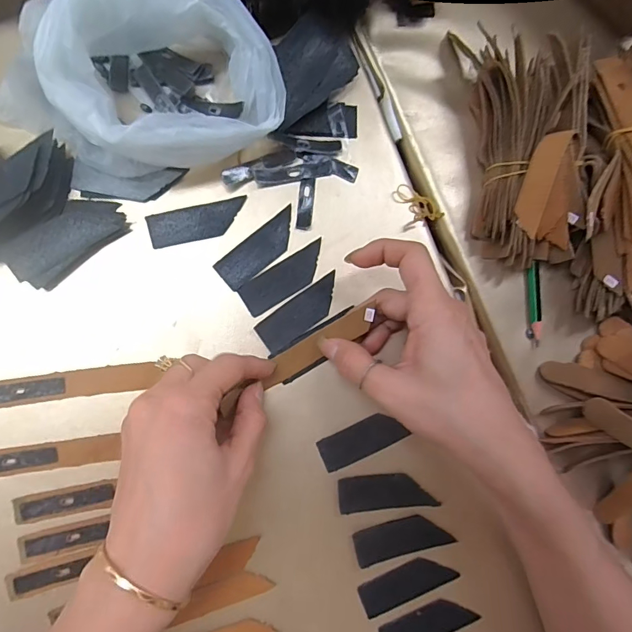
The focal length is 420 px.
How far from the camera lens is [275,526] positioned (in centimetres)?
27.1

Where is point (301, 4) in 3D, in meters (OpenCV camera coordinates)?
(-0.010, -0.203, 0.280)

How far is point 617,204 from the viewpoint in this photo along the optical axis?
26.7cm

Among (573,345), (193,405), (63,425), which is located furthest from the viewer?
(573,345)

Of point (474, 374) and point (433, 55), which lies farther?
point (433, 55)

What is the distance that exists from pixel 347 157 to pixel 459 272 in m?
0.11

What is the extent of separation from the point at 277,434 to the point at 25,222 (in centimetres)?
20.1

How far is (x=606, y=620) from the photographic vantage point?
8.84 inches

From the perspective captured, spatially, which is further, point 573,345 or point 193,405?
point 573,345

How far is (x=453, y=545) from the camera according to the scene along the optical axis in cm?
28.4

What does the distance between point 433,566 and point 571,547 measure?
0.10 metres

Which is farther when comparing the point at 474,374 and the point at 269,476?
the point at 269,476

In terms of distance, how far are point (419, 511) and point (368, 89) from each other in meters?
0.29

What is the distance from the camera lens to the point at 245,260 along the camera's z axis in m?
0.28

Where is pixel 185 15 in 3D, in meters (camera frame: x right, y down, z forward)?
(-0.074, -0.170, 0.241)

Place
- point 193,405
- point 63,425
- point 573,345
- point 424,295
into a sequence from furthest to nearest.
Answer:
point 573,345 > point 63,425 > point 424,295 > point 193,405

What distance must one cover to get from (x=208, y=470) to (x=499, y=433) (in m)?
0.15

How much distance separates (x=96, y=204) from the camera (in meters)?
0.27

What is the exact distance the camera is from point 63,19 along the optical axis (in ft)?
0.69

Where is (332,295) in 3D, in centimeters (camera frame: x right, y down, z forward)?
(1.1, -1.4, 29.0)

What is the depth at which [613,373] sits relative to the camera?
294mm

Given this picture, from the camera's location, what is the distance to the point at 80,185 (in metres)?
0.27

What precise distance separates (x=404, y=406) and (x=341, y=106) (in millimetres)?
206
